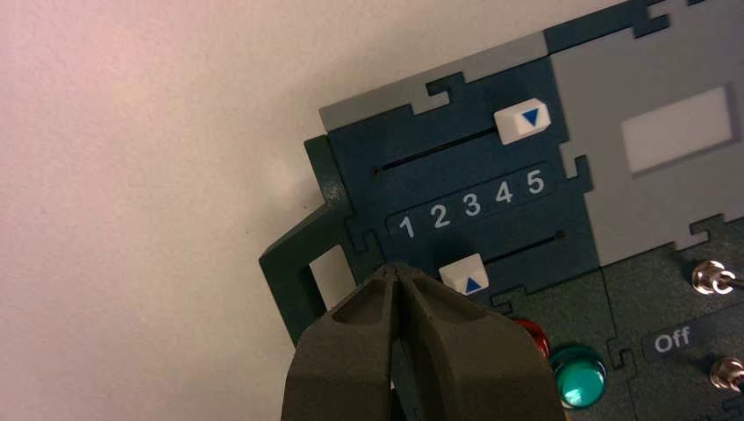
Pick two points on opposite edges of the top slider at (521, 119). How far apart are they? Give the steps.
True span ≈ 1.4 cm
Edges: (516, 103), (528, 136)
Apparent span = √((528 - 516)² + (136 - 103)²) = 35 px
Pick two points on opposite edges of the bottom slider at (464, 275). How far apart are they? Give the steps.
True span ≈ 1.4 cm
Edges: (458, 260), (471, 293)
Apparent span = √((471 - 458)² + (293 - 260)²) = 35 px
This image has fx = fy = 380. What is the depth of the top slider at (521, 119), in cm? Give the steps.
Depth = focal length · true span / apparent span = 380 · 1.4 / 35 = 15.2 cm
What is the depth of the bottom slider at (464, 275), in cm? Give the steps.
Depth = focal length · true span / apparent span = 380 · 1.4 / 35 = 15.2 cm
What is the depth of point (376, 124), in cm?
15.7
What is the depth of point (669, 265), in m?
0.176
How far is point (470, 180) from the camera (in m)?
0.163
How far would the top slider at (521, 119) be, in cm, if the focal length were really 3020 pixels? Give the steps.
Depth = focal length · true span / apparent span = 3020 · 1.4 / 35 = 120.8 cm
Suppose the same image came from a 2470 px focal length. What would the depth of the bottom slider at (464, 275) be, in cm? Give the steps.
Depth = focal length · true span / apparent span = 2470 · 1.4 / 35 = 98.8 cm
